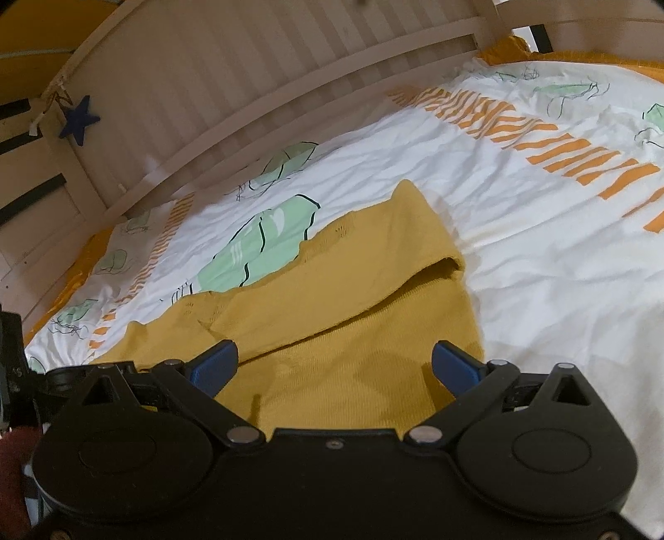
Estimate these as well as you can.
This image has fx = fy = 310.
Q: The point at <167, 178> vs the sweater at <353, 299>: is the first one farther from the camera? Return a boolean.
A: True
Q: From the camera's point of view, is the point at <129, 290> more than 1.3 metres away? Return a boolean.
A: False
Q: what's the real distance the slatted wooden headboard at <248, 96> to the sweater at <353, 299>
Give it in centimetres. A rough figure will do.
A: 109 centimetres.
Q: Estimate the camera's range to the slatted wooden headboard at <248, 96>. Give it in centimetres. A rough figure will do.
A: 100 centimetres.
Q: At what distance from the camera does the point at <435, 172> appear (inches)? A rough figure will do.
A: 14 inches.
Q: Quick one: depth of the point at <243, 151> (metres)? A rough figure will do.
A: 1.06 metres.
